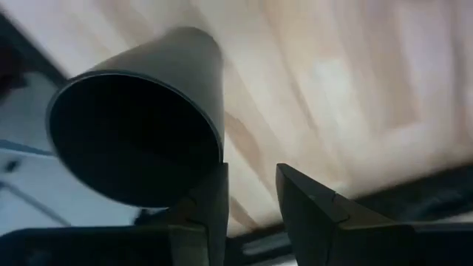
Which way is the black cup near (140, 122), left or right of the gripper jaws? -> left
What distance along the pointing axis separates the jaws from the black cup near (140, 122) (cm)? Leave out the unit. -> 5.5
